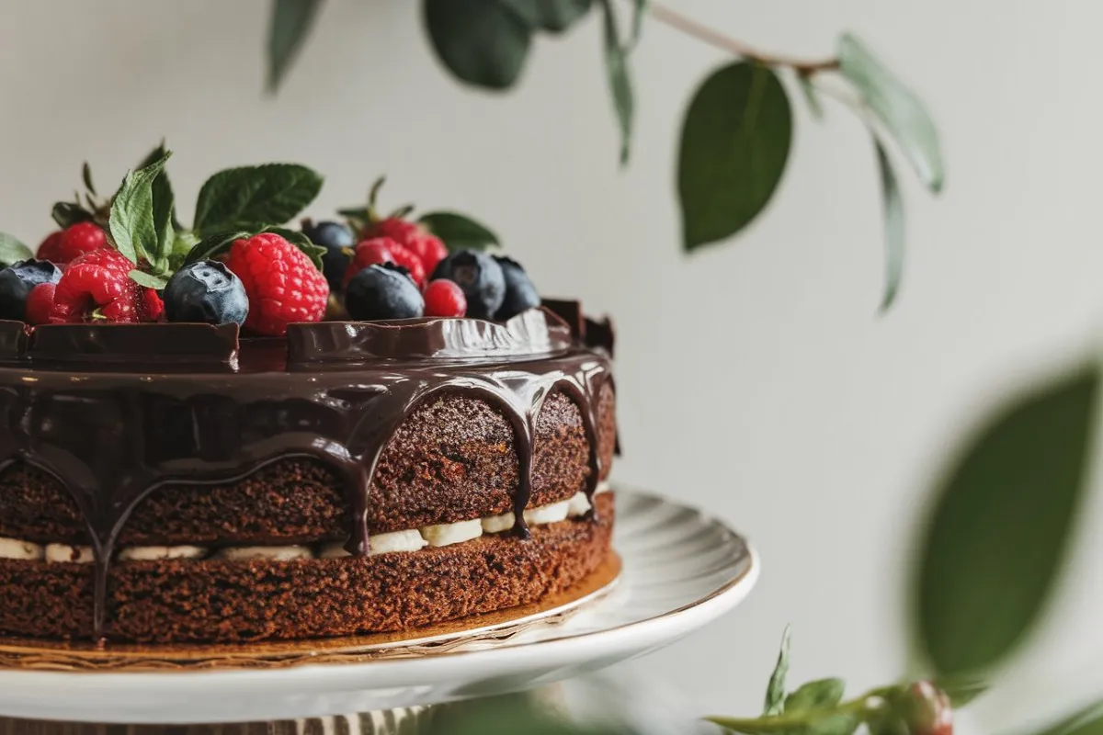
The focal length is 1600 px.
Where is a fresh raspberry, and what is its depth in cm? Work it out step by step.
Position in the image: (277, 283)
Edges: (244, 239), (307, 321)
Size in pixels = √((307 - 244)² + (321 - 239)²) = 103 px
Physical size ≈ 2.0 cm
Depth = focal length × physical size / size in pixels = 1600 × 2.0 / 103 = 31.1 cm
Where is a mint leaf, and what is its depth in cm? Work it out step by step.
Position in the image: (255, 197)
Edges: (195, 210), (321, 180)
Size in pixels = √((321 - 195)² + (210 - 180)²) = 130 px
Physical size ≈ 2.7 cm
Depth = focal length × physical size / size in pixels = 1600 × 2.7 / 130 = 33.2 cm
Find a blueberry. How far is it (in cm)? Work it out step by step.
Position in the image: (205, 294)
Edges: (164, 291), (248, 298)
Size in pixels = √((248 - 164)² + (298 - 291)²) = 84 px
Physical size ≈ 1.5 cm
Depth = focal length × physical size / size in pixels = 1600 × 1.5 / 84 = 28.6 cm
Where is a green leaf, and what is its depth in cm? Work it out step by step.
Position in the image: (732, 150)
Edges: (694, 249), (756, 64)
Size in pixels = √((756 - 694)² + (249 - 64)²) = 195 px
Physical size ≈ 4.6 cm
Depth = focal length × physical size / size in pixels = 1600 × 4.6 / 195 = 37.7 cm
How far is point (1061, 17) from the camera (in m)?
0.481
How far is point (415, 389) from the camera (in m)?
0.297
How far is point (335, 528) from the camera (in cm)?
29.4
